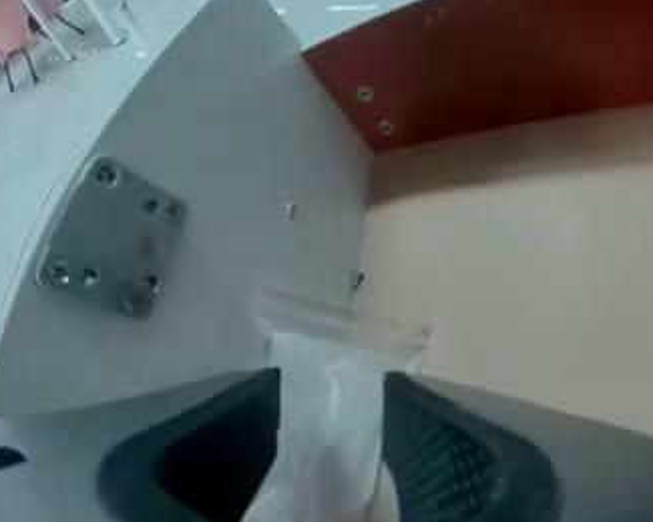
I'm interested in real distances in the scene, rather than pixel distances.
The straight-line distance between the point at column 71, row 161 and the point at column 91, row 47 is 117 cm.
The straight-line distance between the point at column 334, row 23 and the point at column 157, row 7 is 141 cm.
The straight-line distance between the point at column 133, row 27 and the point at column 491, row 3 is 229 cm.
The front-to-back separation from the point at column 334, row 23 back to the point at column 133, row 27 is 33 cm.
